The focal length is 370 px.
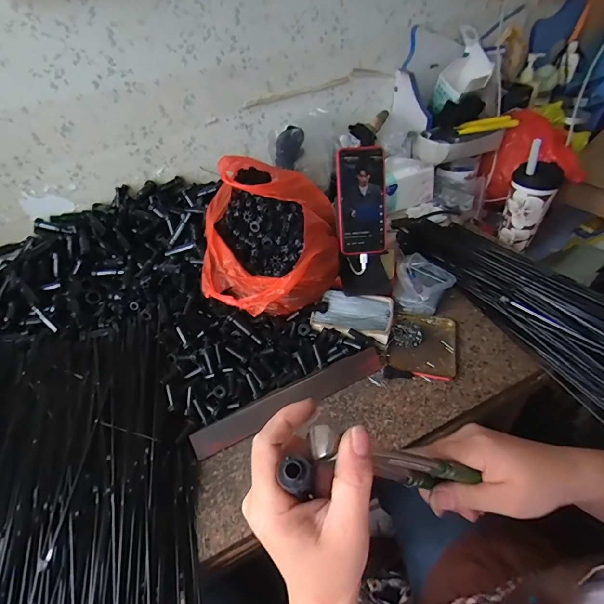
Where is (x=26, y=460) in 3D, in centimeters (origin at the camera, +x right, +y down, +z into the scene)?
(-31.4, 18.0, 41.8)

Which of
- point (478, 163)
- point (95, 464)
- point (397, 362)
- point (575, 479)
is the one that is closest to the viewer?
point (575, 479)

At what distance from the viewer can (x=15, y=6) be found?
1.792 ft

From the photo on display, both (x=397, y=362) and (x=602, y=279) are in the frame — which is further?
(x=602, y=279)

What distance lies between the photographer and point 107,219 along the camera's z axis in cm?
72.7

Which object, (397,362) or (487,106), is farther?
(487,106)

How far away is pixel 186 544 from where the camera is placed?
408 mm

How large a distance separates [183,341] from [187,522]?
23.7 cm

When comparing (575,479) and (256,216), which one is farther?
(256,216)

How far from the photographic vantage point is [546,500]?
0.854 feet

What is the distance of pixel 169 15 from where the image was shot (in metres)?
0.628

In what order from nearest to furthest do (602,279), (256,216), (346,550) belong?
1. (346,550)
2. (256,216)
3. (602,279)

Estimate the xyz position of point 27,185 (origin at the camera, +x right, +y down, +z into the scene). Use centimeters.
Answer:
(-51.0, -21.6, 68.3)

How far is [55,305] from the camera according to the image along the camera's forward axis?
62.9 cm

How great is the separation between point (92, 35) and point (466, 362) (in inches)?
31.09

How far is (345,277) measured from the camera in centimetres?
63.8

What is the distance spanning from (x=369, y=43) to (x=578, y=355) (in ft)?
2.418

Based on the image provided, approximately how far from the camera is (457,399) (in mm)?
510

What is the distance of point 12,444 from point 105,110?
0.569 m

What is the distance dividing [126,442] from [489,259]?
610mm

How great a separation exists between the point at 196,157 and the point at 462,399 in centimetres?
68.4

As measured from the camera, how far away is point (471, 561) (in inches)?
19.25

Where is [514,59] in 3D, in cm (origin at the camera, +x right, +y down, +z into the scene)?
(55.9, -63.9, 96.8)
